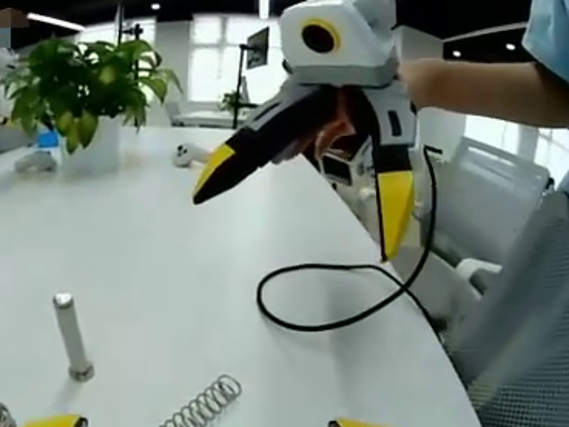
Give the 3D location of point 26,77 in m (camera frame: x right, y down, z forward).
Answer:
(-0.489, -0.311, 0.469)

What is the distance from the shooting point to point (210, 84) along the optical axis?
16.010 feet

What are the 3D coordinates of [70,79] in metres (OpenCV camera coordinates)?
(-0.388, -0.284, 0.494)

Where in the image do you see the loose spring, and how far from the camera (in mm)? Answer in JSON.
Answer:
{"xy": [201, 413], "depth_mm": 146}

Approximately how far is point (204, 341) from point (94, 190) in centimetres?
43.4

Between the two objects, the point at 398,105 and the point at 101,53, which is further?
the point at 101,53

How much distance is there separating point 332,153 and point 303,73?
2562mm

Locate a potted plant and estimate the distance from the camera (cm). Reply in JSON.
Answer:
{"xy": [85, 80], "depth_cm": 51.2}

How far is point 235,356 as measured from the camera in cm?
19.7

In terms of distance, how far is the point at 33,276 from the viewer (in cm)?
23.6

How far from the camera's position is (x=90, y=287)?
0.24 meters

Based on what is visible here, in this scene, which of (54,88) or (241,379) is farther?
(54,88)

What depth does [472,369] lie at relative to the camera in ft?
0.70

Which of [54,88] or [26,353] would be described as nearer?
[26,353]

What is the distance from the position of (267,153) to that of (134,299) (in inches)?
6.16

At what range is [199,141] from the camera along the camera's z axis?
1148 millimetres

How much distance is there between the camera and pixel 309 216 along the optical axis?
49.1cm

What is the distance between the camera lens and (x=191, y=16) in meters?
4.59

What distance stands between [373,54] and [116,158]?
25.16 inches
